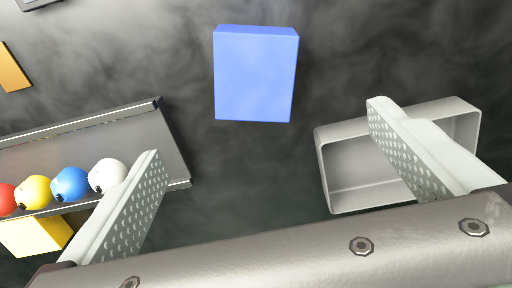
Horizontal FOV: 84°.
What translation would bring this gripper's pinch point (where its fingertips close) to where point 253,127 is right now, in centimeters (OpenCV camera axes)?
(-0.7, -2.2, 26.1)

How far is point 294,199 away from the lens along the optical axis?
48.2 cm

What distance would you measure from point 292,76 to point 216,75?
3.31 inches

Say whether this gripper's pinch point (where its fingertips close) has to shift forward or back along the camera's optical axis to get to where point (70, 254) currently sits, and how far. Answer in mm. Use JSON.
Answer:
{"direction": "back", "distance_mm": 56}

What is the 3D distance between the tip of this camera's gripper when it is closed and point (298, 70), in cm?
24.4

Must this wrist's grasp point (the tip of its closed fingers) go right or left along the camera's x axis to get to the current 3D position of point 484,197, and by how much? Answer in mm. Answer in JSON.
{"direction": "right", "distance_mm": 44}

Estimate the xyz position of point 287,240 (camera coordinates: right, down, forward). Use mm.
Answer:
(7, 21, 62)

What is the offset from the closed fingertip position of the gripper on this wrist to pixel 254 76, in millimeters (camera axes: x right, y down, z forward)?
(-5, -73, 162)

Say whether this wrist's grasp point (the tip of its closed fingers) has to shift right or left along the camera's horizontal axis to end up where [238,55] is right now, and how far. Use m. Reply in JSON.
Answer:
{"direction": "left", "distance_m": 0.022}

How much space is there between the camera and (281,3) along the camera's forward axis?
33.2 cm

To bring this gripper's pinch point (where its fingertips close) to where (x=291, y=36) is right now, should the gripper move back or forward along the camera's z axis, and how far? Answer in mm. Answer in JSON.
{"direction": "forward", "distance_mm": 141}

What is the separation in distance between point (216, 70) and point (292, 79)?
0.277 ft

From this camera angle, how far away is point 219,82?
1.044 ft

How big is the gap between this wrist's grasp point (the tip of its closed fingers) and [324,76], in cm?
25.5

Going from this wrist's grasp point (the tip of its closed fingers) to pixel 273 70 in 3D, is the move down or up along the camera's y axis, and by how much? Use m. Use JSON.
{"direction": "up", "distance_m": 0.079}

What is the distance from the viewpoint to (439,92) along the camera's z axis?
38.6cm

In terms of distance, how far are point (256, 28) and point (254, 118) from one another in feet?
0.335

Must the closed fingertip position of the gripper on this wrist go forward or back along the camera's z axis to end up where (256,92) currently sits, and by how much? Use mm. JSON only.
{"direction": "forward", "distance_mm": 171}

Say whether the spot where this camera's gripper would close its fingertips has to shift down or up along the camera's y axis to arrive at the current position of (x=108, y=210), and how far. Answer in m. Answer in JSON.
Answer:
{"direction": "down", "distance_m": 0.028}

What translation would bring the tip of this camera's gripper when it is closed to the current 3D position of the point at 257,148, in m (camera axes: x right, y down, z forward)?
(-0.001, 0.008, 0.279)
